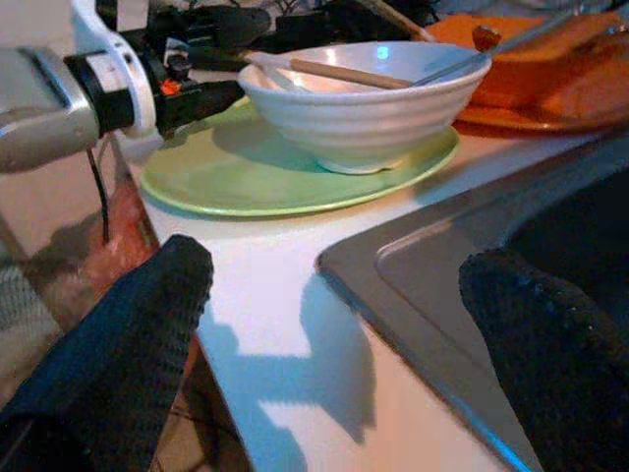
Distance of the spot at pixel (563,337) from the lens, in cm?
6.7 cm.
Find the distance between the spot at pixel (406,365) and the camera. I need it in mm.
149 mm.
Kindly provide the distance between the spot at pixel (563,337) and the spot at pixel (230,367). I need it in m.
0.124 m.
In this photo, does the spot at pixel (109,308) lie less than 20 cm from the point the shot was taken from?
Yes.
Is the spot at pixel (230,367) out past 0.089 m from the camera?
Yes.
